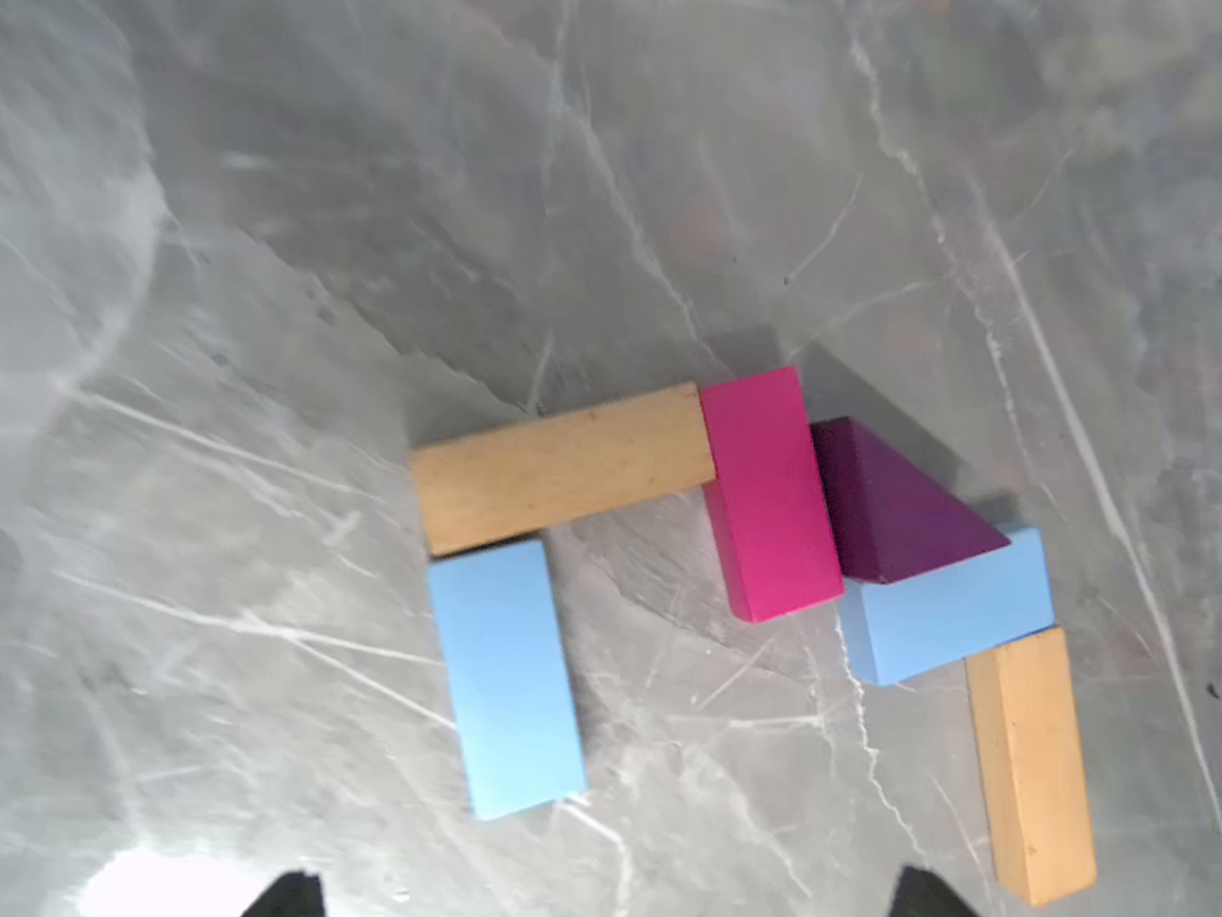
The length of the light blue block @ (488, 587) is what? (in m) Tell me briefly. Probably 0.060 m.
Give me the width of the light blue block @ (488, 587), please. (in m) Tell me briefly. About 0.028 m.
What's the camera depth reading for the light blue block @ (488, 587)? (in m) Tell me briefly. About 0.173 m.
